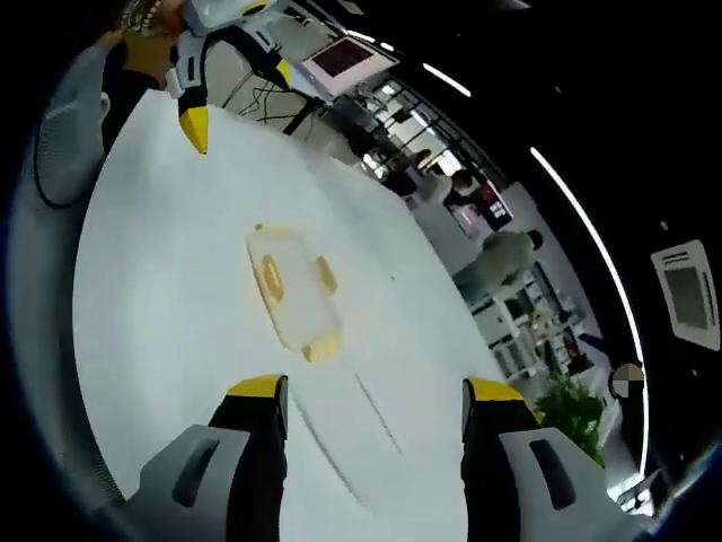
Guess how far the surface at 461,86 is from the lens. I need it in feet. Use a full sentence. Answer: The depth of the surface at 461,86 is 11.6 ft.
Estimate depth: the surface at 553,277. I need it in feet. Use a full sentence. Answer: The camera depth at the surface at 553,277 is 14.1 ft.
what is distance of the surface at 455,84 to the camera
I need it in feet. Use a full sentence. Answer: The surface at 455,84 lies at roughly 11.9 ft from the camera.
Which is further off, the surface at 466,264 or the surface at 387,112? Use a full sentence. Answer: In this photo, of the surface at 466,264 and the surface at 387,112, the more distant one is the surface at 387,112.
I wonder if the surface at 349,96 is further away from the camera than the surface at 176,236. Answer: Yes
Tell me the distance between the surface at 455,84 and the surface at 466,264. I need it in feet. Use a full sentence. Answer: A string stretched from the surface at 455,84 to the surface at 466,264 would measure 15.5 ft.
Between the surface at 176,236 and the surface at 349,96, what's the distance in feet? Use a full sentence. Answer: As the crow flies, the surface at 176,236 to the surface at 349,96 is 19.3 ft.
